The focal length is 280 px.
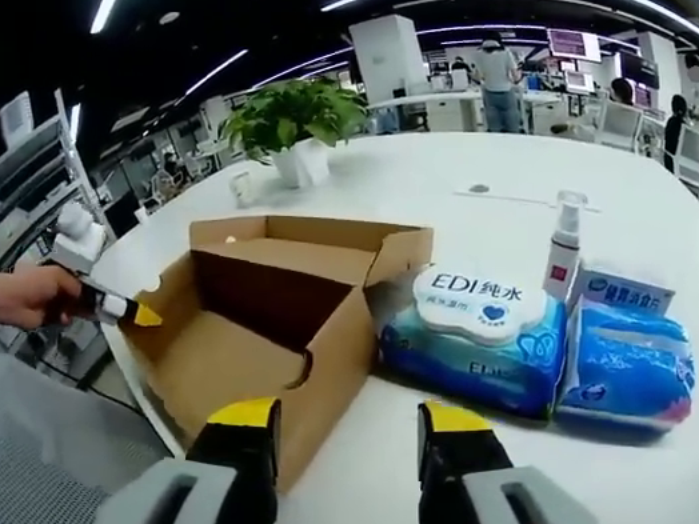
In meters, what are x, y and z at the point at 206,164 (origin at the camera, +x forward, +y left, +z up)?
(4.780, 2.801, 1.933)

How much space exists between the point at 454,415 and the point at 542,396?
113 millimetres

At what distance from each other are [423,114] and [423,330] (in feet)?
14.801

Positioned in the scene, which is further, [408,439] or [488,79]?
[488,79]

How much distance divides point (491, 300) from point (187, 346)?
1.167ft

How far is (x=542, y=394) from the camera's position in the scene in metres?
0.142

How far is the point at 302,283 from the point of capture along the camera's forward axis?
9.48 inches

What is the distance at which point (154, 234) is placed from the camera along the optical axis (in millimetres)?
875

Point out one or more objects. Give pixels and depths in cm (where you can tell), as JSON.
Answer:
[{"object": "spray bottle", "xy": [562, 247], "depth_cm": 19.1}, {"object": "small white carton", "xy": [624, 290]}, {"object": "potted plant", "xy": [295, 127], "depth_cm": 57.8}, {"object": "grey chair", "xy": [28, 460]}]

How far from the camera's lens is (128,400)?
0.894 feet

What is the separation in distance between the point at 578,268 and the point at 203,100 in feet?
23.338

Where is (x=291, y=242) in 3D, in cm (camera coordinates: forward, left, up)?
(43.3, 9.1, 3.1)

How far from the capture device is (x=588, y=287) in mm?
185

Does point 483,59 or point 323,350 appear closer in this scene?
point 323,350

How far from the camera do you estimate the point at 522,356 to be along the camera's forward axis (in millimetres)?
150

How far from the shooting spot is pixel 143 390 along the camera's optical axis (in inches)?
10.61

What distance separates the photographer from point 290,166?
708 millimetres

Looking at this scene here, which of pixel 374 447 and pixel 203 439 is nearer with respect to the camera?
pixel 203 439
